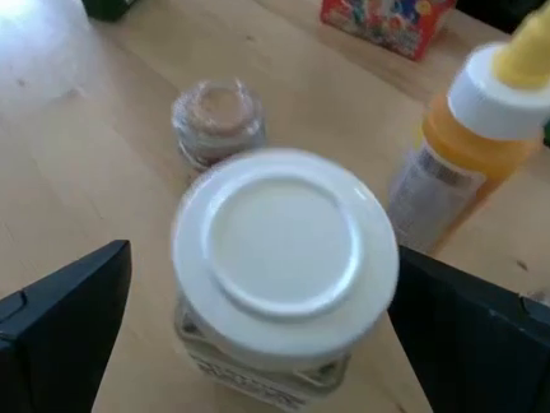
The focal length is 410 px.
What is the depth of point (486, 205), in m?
0.20
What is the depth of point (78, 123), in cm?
24.4
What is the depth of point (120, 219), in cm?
20.8
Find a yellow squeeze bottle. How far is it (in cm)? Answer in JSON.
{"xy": [492, 134], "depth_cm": 12.1}
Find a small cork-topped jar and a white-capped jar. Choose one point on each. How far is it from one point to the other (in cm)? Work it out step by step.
Small cork-topped jar: pixel (214, 117), depth ≈ 16.6 cm
White-capped jar: pixel (287, 250), depth ≈ 8.0 cm
Offset across the image ≈ 4.3 cm
Depth offset = 16.6 - 8.0 = 8.6 cm
Straight-line distance = √(offset across the image² + depth offset²) = √(4.3² + 8.6²) = 9.6 cm
